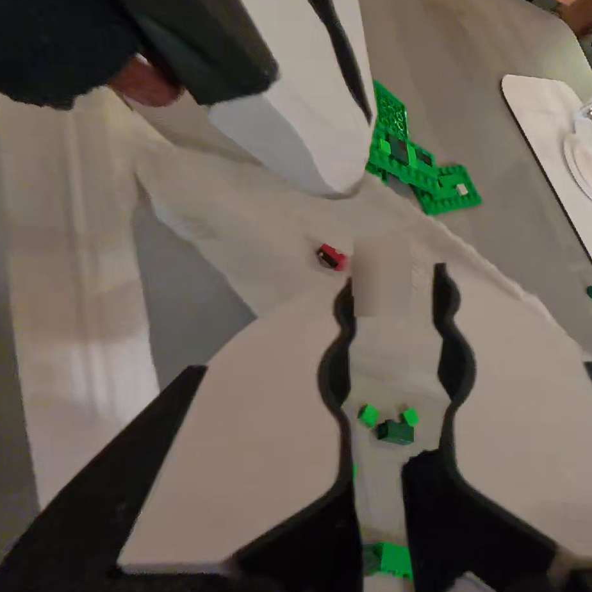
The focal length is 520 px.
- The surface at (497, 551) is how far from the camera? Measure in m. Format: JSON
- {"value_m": 0.063}
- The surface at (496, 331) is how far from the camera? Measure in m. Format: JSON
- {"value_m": 0.096}
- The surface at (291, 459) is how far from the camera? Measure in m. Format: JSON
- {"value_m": 0.077}
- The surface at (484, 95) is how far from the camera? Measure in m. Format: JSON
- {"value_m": 0.438}
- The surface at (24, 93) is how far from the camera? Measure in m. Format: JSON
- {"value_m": 0.087}
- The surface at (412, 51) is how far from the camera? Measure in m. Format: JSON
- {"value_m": 0.404}
